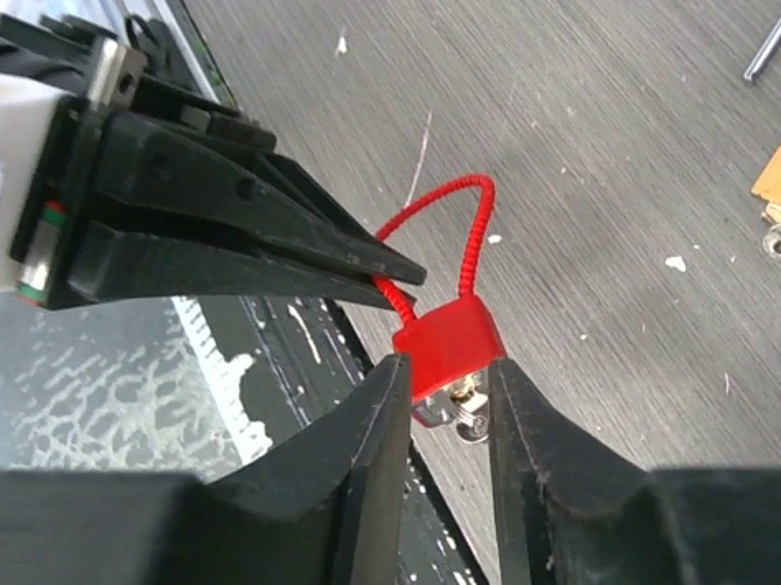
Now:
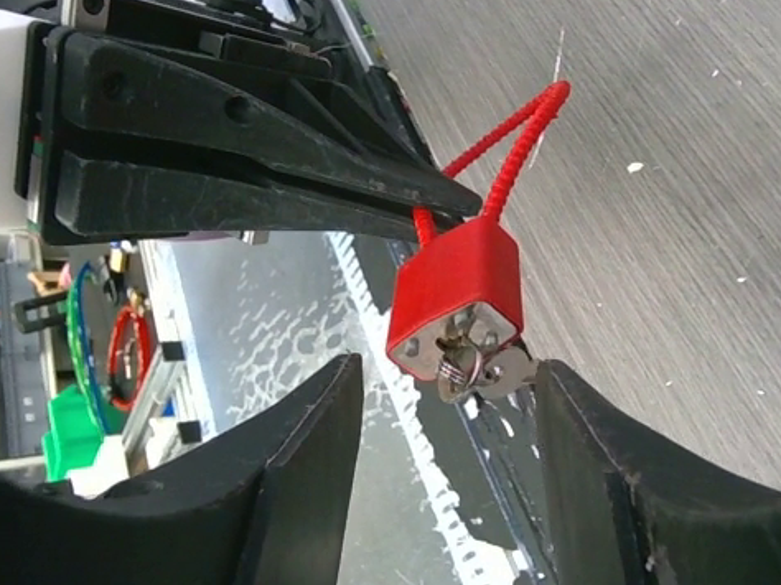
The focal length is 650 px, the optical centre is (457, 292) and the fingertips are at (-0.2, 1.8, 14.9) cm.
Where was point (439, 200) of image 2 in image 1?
[400, 272]
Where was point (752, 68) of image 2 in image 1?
[592, 170]
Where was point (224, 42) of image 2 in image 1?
[212, 119]
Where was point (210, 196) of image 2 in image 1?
[209, 265]
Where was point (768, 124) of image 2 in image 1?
[605, 215]
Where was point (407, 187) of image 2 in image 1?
[376, 260]
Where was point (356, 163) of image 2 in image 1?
[339, 240]
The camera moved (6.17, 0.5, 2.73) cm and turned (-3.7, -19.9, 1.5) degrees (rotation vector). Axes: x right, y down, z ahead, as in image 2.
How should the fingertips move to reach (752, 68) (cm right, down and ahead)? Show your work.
Same point in image 1: (592, 170)
Lens distortion: small
Corrected for the turn = (592, 170) rotated by (3.7, 19.9, -1.5) degrees = (857, 96)
Disparity in x = 857 - 752 = 105 px
Pixels from centre = 857 - 457 = 400 px
Depth = (focal length * move right - pixels from centre * move ahead) / disparity = (650 * 6.17 - 400 * 2.73) / 105 = (4010.5 - 1092) / 105 = 2918.5 / 105 = 27.8 cm
Right of the camera ≈ 12.8 cm
Down from the camera ≈ -9.7 cm
From the fingertips = (right, down, depth) - fingertips = (12.8, -9.7, 27.8) - (-0.2, 1.8, 14.9) = (13.0, -11.5, 12.9) cm
Would closing now pinch that exact spot? no
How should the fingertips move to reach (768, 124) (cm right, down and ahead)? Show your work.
Same point in image 1: (605, 215)
Lens distortion: small
Corrected for the turn = (605, 215) rotated by (3.7, 19.9, -1.5) degrees = (875, 148)
Disparity in x = 875 - 768 = 107 px
Pixels from centre = 875 - 457 = 418 px
Depth = (focal length * move right - pixels from centre * move ahead) / disparity = (650 * 6.17 - 418 * 2.73) / 107 = (4010.5 - 1141.14) / 107 = 2869.36 / 107 = 26.8 cm
Right of the camera ≈ 13.0 cm
Down from the camera ≈ -7.0 cm
From the fingertips = (right, down, depth) - fingertips = (13.0, -7.0, 26.8) - (-0.2, 1.8, 14.9) = (13.2, -8.8, 11.9) cm
Would closing now pinch that exact spot? no
